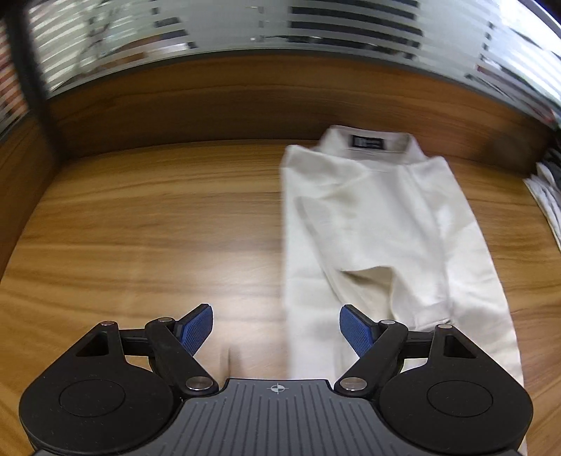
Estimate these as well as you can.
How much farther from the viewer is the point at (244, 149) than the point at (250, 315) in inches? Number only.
5.4
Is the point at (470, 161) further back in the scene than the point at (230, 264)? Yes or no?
Yes.
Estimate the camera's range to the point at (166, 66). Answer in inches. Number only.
10.1
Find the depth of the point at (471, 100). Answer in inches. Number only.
10.9
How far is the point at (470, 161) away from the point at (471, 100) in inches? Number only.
5.2
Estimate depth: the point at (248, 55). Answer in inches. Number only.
10.1
